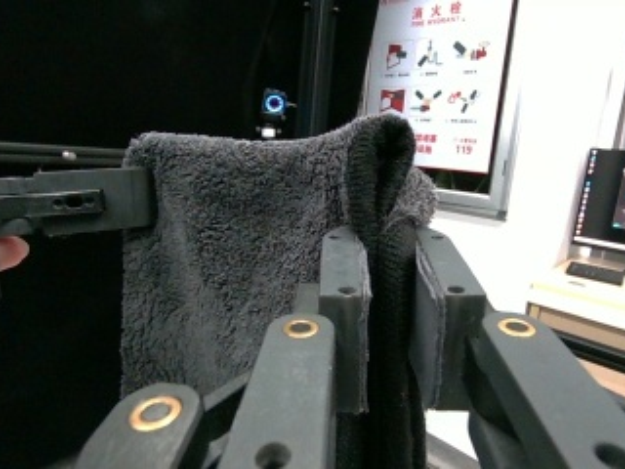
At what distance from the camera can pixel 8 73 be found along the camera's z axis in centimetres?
93.1

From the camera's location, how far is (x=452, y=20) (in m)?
1.309

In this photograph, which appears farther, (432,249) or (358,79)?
(358,79)

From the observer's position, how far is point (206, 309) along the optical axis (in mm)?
166

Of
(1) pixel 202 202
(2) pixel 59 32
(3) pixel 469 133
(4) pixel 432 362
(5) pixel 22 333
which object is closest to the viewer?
(4) pixel 432 362

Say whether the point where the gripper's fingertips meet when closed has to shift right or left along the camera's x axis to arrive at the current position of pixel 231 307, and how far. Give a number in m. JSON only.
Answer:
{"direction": "left", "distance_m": 0.047}

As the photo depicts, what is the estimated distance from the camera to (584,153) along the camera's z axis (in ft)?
4.817

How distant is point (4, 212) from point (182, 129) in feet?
3.825

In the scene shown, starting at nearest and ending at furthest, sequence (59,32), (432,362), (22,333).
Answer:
(432,362) < (59,32) < (22,333)

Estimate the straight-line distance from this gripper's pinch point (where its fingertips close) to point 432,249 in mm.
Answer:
21

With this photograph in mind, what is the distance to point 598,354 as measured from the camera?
859 mm

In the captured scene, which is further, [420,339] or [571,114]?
[571,114]

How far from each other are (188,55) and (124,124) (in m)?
0.264

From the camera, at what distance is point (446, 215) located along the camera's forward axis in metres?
1.402

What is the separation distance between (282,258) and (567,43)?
1505mm

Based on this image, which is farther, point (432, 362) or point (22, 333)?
point (22, 333)

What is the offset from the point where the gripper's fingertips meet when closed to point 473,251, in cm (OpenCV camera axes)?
(50.9, 4.8, 123.7)

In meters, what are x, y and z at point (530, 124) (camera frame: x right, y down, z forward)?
(0.644, -0.326, 1.202)

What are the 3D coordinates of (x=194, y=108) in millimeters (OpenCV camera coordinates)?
(-338, -364, 1253)

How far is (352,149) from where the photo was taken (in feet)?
0.342

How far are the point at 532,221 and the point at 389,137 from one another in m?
1.275

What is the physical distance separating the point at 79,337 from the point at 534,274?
1.353 meters

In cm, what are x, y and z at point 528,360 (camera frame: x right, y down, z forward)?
(3.1, 1.8, 5.9)

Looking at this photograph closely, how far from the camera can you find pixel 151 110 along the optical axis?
116.6 cm

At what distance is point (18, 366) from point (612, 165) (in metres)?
1.919

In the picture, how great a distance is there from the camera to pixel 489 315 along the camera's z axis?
7.2 centimetres

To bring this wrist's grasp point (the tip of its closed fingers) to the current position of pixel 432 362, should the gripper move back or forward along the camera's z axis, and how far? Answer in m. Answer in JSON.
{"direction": "back", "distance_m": 0.032}
